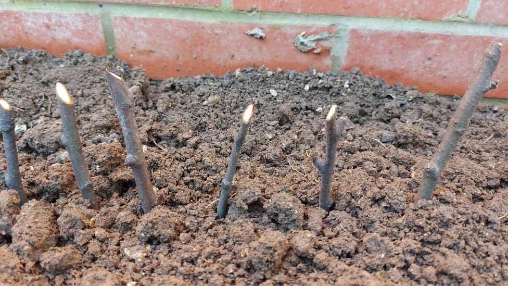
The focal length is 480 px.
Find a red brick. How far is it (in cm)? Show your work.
Position in the image: (211, 46)
Edge pixels: (116, 43), (328, 51)
Size in pixels = sqrt((328 - 116)**2 + (51 - 43)**2) = 212 px
True size ~ 21.0 cm
Distance = focal length * true size / size in pixels = 480 * 21.0 / 212 = 47.5 cm
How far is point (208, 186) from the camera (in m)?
0.355
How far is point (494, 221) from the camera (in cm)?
31.4
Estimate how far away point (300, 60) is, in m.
0.474
